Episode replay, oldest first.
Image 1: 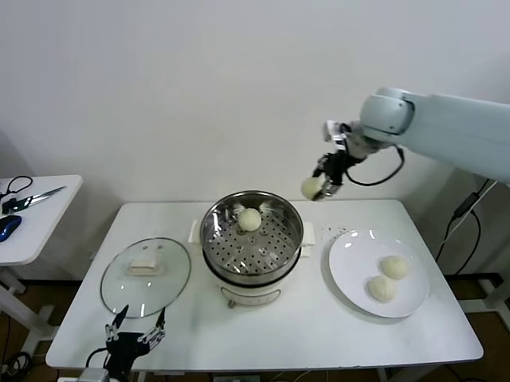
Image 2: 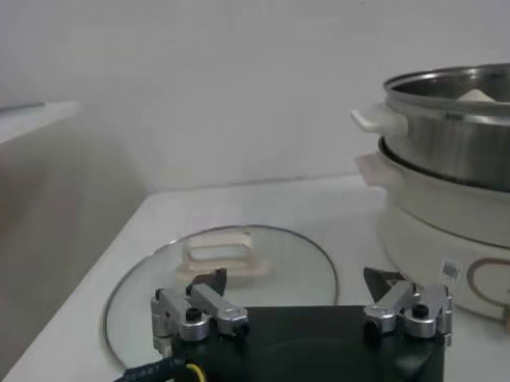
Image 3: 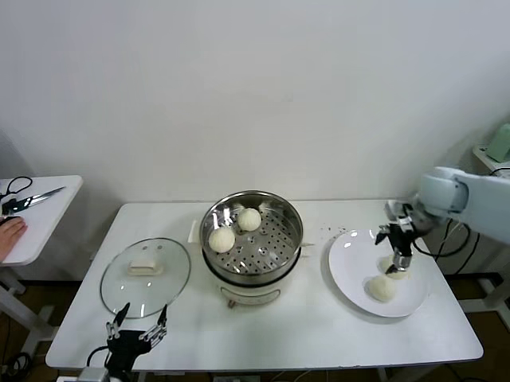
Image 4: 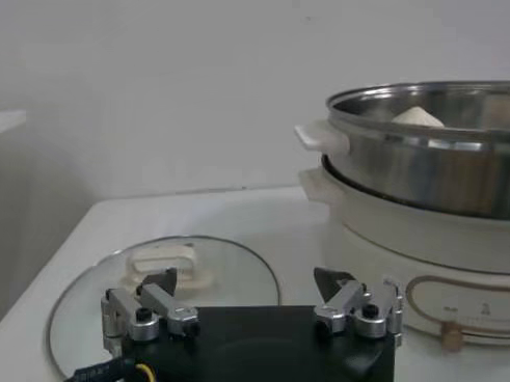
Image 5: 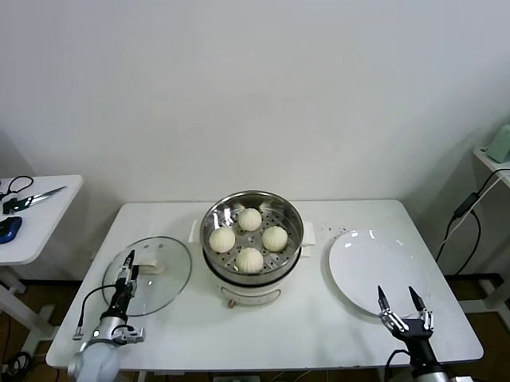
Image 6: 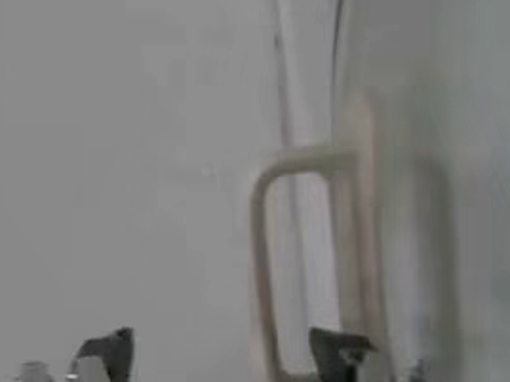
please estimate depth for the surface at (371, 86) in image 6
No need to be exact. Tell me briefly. I'd estimate 0.30 m.
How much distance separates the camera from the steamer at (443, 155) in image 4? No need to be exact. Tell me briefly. The steamer at (443, 155) in image 4 sits about 0.29 m away.
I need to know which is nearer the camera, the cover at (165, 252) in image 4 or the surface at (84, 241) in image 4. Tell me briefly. It's the cover at (165, 252) in image 4.
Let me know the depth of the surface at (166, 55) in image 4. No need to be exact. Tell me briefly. It's about 0.63 m away.
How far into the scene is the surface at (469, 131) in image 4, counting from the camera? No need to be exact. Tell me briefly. The surface at (469, 131) in image 4 sits about 0.28 m away.
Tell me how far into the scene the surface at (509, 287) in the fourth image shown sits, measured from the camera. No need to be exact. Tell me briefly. The depth is 0.32 m.
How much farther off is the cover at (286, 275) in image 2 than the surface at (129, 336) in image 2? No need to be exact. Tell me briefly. 0.06 m.
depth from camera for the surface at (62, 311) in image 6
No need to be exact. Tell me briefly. I'd estimate 0.54 m.
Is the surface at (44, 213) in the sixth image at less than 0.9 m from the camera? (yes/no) Yes.
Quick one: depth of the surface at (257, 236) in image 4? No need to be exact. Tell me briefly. 0.57 m or so.
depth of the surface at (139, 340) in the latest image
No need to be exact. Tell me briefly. About 0.55 m from the camera.
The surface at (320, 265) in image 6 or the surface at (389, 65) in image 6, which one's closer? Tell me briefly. Going with the surface at (389, 65) in image 6.
